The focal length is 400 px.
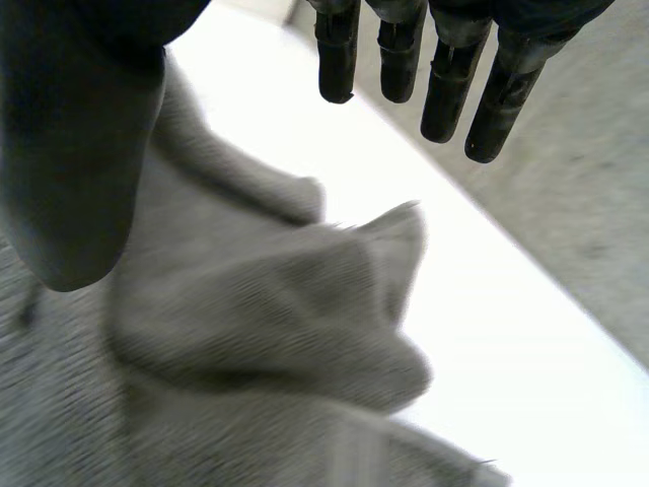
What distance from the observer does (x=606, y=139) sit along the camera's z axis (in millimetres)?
550

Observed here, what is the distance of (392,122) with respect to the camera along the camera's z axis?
77.1 centimetres

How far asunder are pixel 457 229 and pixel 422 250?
109 mm

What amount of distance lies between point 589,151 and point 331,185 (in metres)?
0.379

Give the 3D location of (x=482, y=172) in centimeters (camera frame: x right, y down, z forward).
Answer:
(27.3, -11.4, 67.4)

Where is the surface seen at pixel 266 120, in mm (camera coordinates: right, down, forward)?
(-76, -166, 553)

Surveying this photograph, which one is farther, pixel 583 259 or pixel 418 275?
pixel 583 259

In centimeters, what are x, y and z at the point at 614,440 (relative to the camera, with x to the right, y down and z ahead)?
(31.1, 21.3, 42.1)

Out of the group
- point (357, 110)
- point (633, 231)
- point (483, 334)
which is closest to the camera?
point (483, 334)

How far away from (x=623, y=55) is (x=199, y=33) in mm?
617

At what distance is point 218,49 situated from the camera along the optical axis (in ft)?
2.087

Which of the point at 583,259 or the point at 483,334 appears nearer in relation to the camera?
the point at 483,334

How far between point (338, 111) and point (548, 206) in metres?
0.369

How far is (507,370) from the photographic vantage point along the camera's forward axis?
43.3 cm

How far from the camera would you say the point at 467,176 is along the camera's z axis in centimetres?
69.2

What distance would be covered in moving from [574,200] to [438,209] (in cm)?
20.0

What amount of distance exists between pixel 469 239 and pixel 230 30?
21.65 inches

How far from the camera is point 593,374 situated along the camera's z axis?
49.4 cm

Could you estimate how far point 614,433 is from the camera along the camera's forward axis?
430 millimetres

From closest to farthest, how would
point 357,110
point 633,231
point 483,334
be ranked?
1. point 483,334
2. point 633,231
3. point 357,110

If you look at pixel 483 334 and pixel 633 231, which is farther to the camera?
pixel 633 231

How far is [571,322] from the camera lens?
1.820 ft

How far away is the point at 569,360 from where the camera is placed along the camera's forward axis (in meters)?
0.494
